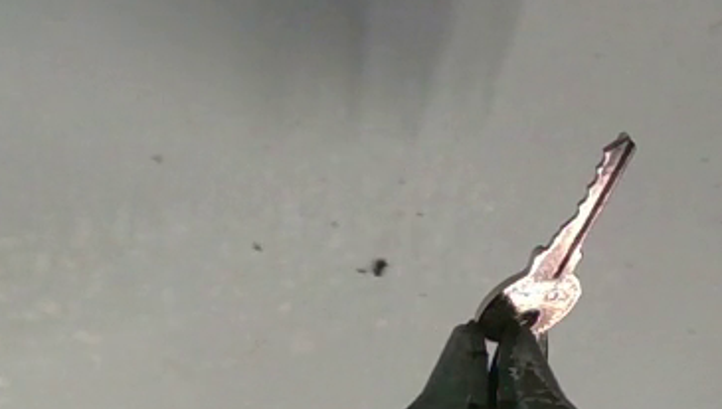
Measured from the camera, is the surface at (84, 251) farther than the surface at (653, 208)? No
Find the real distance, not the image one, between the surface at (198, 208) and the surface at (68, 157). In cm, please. 2.3 centimetres
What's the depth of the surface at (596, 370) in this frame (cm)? 23.5 centimetres
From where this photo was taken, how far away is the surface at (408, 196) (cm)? 16.4 centimetres
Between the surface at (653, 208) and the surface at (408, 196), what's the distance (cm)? 7.2 centimetres
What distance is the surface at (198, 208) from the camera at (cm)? 14.6 centimetres
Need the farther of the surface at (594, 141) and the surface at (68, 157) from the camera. The surface at (594, 141)
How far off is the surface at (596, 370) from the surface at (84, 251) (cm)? 14.9 centimetres
